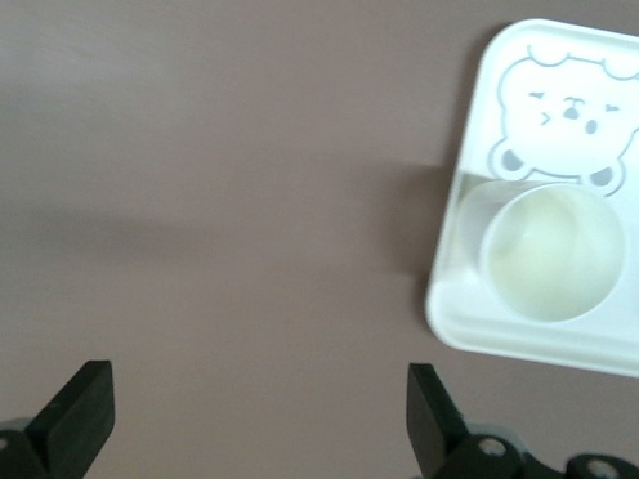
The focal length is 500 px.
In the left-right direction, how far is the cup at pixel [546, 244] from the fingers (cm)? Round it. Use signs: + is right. 18
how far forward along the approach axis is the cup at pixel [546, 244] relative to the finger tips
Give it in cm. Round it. 18
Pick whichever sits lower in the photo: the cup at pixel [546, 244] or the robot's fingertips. the robot's fingertips
